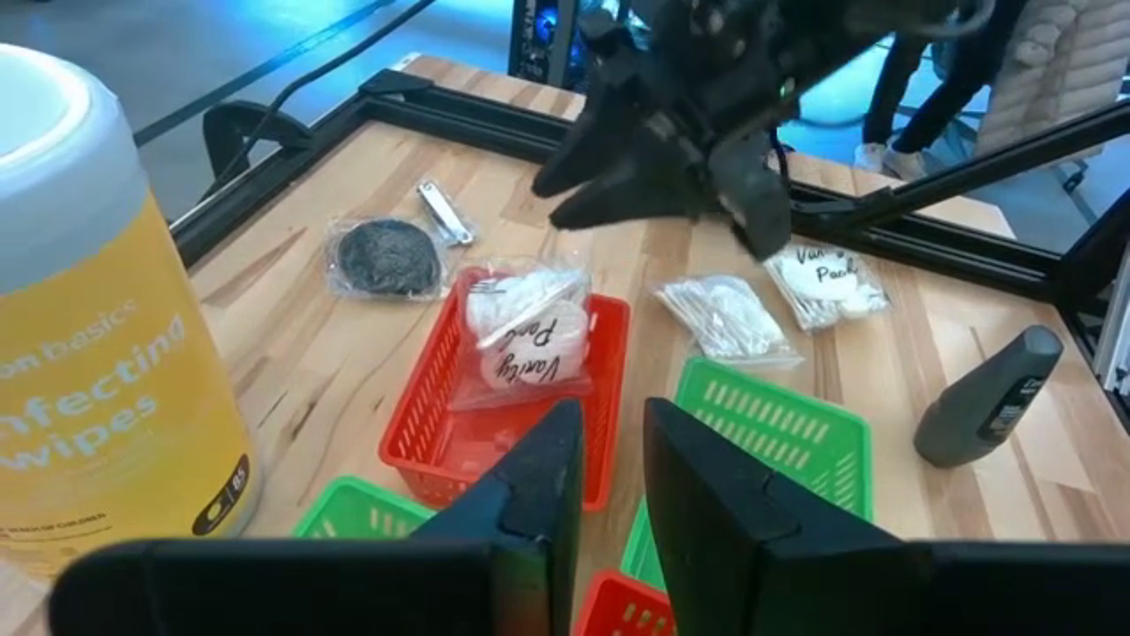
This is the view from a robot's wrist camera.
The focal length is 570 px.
What is the length of the dark grey roll-on bottle at its widest or tallest, whichever is longer (cm)? -> 11.2
If I'm looking through this camera, how far away is the white packet located at (830, 285) (cm)? -> 47.3
Estimate the real-world distance between the green basket located at (790, 430) and the dark grey roll-on bottle located at (975, 414). Measure in cm. -> 11.7
